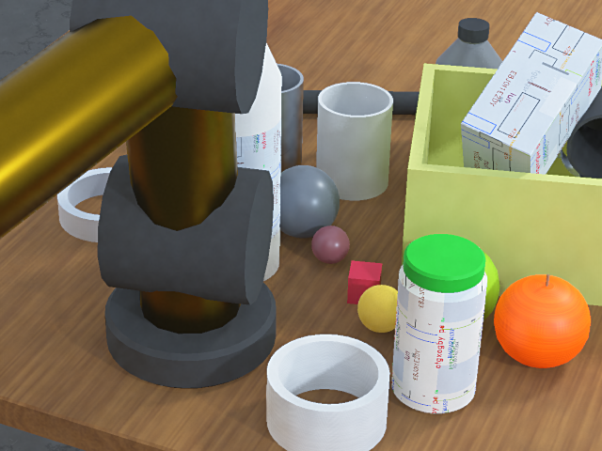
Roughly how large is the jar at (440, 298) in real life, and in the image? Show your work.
Physical span ≈ 14.0 cm
Opposite edges: (430, 412), (447, 234)
Apparent span = √((447 - 430)² + (412 - 234)²) = 179 px
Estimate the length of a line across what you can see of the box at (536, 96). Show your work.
Physical span ≈ 14.0 cm
Opposite edges: (490, 169), (579, 30)
Apparent span = √((579 - 490)² + (169 - 30)²) = 165 px
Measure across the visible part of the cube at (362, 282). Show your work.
Physical span ≈ 2.7 cm
Opposite edges: (348, 282), (380, 284)
Apparent span = √((380 - 348)² + (284 - 282)²) = 32 px
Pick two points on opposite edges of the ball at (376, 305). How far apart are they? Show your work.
Physical span ≈ 3.8 cm
Opposite edges: (375, 331), (378, 285)
Apparent span = √((378 - 375)² + (331 - 285)²) = 46 px
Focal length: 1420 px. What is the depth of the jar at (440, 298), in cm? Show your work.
Distance from the camera = focal length × physical span / apparent span = 1420 × 14.0 / 179 = 111.1 cm
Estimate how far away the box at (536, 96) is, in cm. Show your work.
Distance from the camera = focal length × physical span / apparent span = 1420 × 14.0 / 165 = 120.5 cm
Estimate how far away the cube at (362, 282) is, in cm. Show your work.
Distance from the camera = focal length × physical span / apparent span = 1420 × 2.7 / 32 = 119.8 cm
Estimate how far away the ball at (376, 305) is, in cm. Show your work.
Distance from the camera = focal length × physical span / apparent span = 1420 × 3.8 / 46 = 117.3 cm
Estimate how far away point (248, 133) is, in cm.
116.4
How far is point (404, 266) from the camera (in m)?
1.06
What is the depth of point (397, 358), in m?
1.10
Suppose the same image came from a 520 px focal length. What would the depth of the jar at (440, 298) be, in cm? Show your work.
Distance from the camera = focal length × physical span / apparent span = 520 × 14.0 / 179 = 40.7 cm
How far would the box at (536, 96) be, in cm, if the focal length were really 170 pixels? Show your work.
Distance from the camera = focal length × physical span / apparent span = 170 × 14.0 / 165 = 14.4 cm
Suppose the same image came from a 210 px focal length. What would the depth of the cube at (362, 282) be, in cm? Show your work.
Distance from the camera = focal length × physical span / apparent span = 210 × 2.7 / 32 = 17.7 cm
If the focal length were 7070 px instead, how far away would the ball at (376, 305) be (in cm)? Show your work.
Distance from the camera = focal length × physical span / apparent span = 7070 × 3.8 / 46 = 584.0 cm
